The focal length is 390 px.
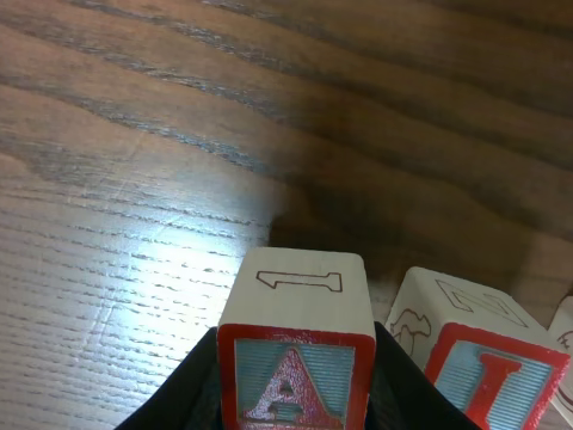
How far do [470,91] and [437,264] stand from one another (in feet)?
0.15

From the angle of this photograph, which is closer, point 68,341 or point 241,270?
point 241,270

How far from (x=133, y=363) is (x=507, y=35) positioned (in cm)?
14.0

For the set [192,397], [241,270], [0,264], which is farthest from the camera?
[0,264]

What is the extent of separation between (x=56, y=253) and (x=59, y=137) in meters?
0.03

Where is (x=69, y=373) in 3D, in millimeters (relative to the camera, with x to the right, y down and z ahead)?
(-70, 51, 125)

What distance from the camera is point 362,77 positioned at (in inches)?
3.83

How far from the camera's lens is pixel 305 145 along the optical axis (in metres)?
0.10

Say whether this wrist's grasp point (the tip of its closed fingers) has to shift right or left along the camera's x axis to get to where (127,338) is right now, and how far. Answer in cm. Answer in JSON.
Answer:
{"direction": "left", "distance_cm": 5.0}

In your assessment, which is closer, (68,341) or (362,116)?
(362,116)

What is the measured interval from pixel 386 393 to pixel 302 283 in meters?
0.03

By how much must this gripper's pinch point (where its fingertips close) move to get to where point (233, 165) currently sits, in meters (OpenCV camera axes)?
(-0.014, -0.048, 0.010)

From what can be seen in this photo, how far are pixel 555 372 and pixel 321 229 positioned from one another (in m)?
0.06

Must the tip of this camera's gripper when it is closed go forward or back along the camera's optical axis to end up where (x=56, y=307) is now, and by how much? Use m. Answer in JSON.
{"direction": "forward", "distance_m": 0.024}

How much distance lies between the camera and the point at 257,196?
107 millimetres

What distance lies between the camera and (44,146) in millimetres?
106

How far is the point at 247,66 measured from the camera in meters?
0.10

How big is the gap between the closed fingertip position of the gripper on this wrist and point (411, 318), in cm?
3.2

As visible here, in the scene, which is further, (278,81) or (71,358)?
(71,358)

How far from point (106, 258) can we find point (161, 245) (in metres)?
0.02

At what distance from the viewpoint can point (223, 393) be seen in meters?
0.08

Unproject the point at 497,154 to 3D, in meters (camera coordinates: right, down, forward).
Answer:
(0.055, -0.016, 0.100)

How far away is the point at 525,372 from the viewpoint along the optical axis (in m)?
0.08

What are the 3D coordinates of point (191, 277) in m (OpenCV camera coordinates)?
(-0.028, 0.018, 0.114)

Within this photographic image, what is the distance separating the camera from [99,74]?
101mm

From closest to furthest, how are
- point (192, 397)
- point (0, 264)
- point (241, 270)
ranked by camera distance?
point (192, 397)
point (241, 270)
point (0, 264)

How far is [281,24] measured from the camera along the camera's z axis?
0.10 metres
